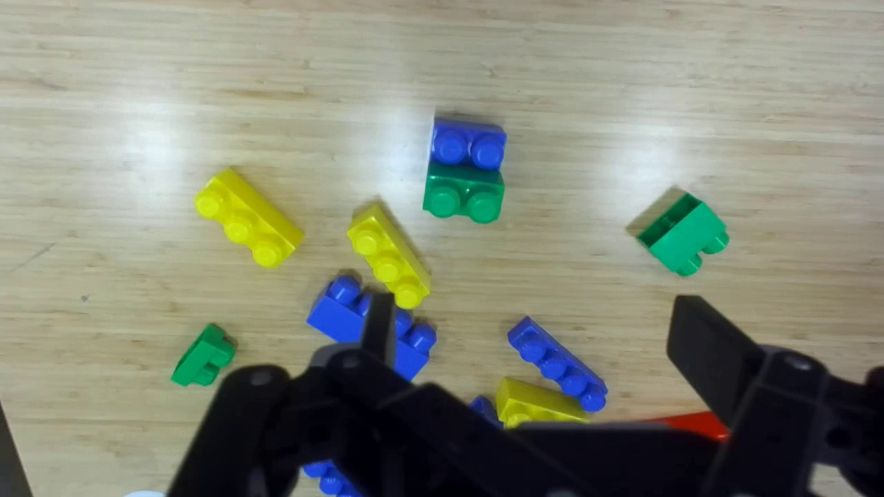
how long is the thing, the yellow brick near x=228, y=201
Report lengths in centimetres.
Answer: Probably 9.2 cm.
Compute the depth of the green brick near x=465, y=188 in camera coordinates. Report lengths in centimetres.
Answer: I'd say 40.2 cm.
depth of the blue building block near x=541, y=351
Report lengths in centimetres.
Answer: Somewhere near 51.7 cm.
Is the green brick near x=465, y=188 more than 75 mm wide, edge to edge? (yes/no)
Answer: no
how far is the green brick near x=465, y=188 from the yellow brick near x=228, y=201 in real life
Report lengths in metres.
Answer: Around 0.208 m.
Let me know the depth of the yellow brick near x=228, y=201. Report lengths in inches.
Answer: Its depth is about 17.4 in.
